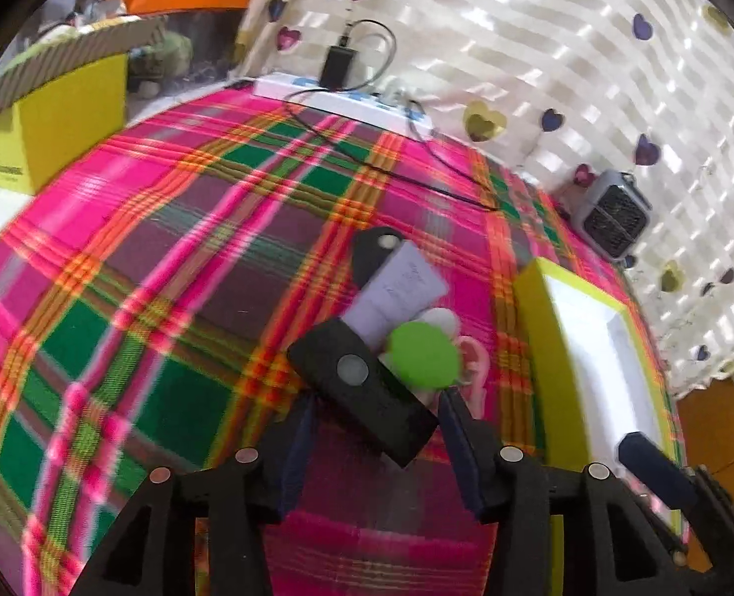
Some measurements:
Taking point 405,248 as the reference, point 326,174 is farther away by 76 mm.
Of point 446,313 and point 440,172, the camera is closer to point 446,313.
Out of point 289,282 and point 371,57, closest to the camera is point 289,282.
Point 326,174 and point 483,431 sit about 226 mm from each other.
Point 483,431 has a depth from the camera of 84 mm.
